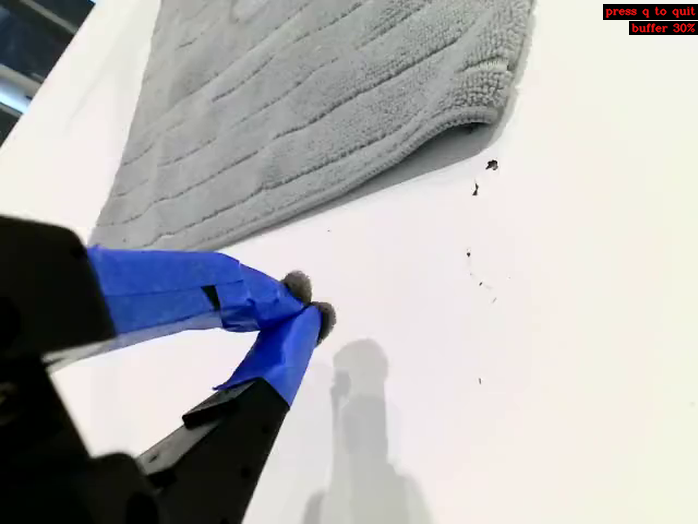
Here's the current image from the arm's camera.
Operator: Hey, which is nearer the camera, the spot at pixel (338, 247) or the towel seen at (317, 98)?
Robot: spot at pixel (338, 247)
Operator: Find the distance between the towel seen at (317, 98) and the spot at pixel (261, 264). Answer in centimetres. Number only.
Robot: 8
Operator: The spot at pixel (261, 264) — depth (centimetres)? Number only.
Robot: 21
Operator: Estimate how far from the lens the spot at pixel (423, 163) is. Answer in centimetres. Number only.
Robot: 16
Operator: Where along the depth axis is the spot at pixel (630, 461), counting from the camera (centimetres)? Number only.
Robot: 10
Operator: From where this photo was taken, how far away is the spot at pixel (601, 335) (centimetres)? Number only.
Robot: 11
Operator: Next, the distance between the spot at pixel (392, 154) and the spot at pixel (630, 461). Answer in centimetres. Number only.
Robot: 11
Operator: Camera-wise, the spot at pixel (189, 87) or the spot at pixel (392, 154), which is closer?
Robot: spot at pixel (392, 154)
